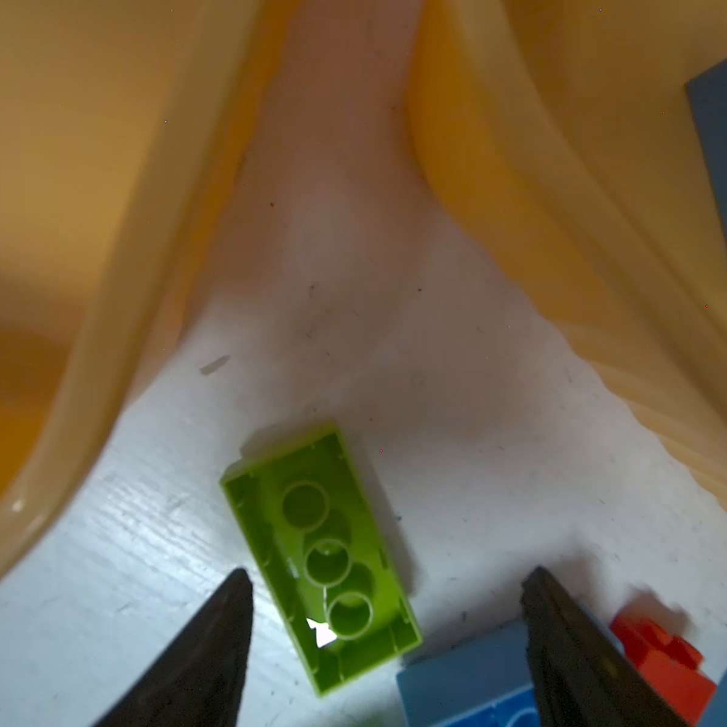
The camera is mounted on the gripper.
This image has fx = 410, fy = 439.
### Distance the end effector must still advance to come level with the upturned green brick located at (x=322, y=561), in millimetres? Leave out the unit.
16

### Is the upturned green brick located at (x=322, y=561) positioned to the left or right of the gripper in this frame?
left

